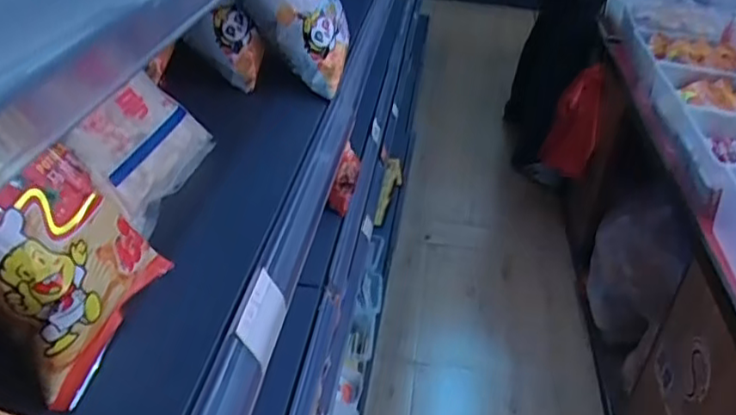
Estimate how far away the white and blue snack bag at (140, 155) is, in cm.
55.3
